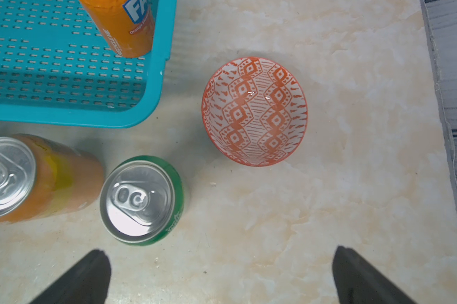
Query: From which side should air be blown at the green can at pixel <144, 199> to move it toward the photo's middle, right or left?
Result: left
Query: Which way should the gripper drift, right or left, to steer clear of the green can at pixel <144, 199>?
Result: right
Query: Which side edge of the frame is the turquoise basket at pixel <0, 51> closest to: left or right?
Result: left
